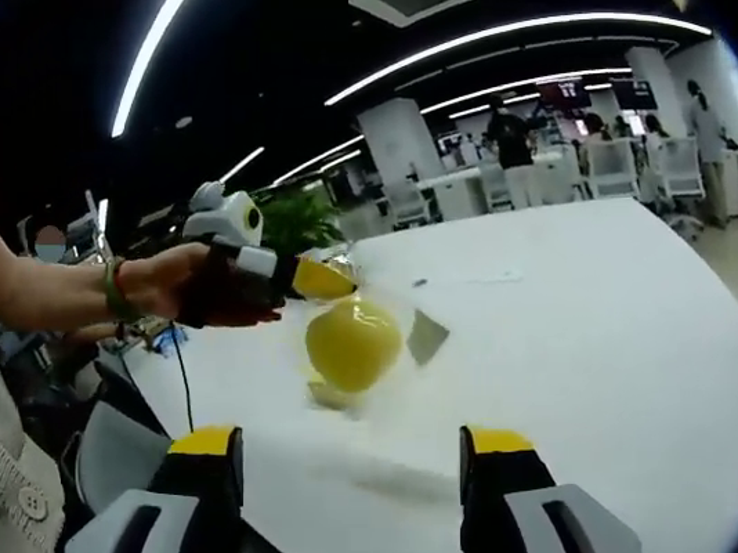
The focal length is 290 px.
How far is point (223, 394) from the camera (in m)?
0.564
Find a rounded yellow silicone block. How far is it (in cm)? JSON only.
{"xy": [353, 343], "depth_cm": 24.0}
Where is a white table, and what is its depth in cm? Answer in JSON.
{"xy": [597, 335], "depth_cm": 29.4}
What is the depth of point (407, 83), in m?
4.152
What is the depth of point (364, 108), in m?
4.729
